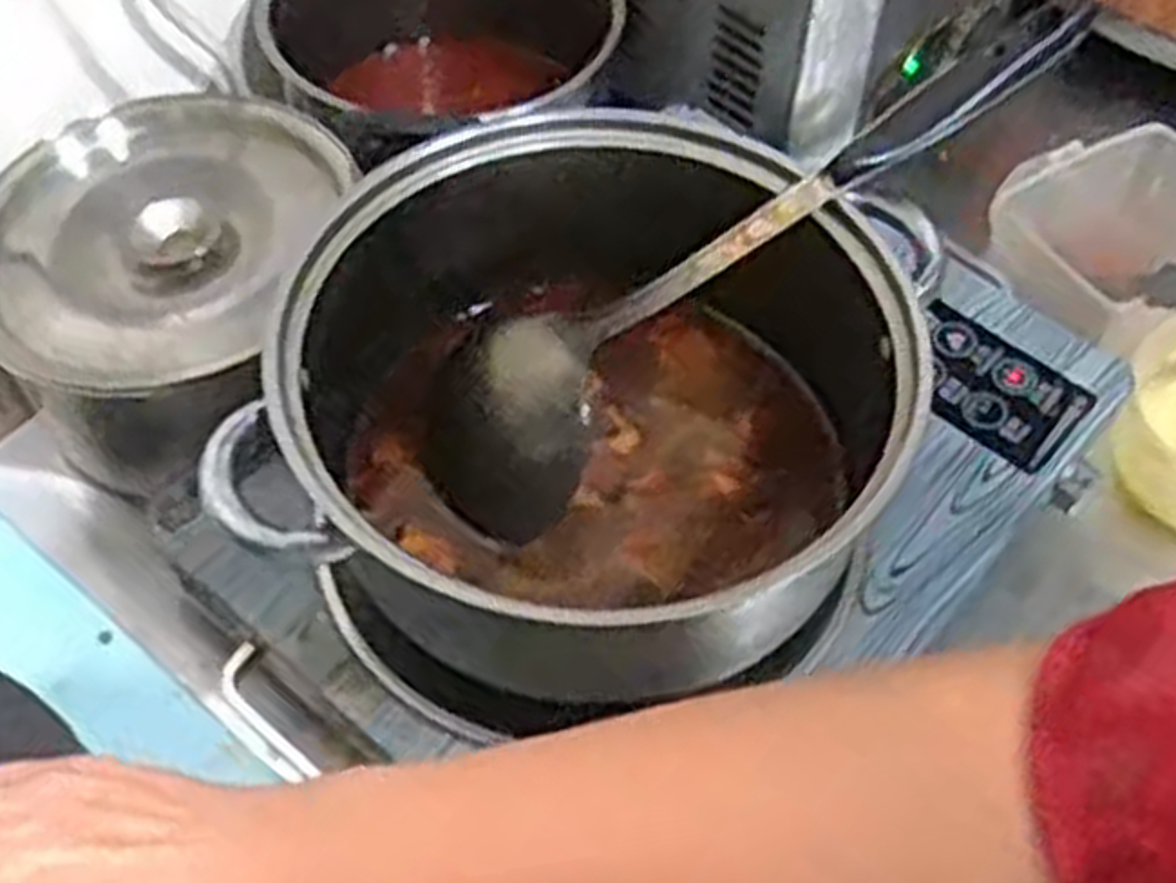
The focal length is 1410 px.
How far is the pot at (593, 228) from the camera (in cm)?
55.1
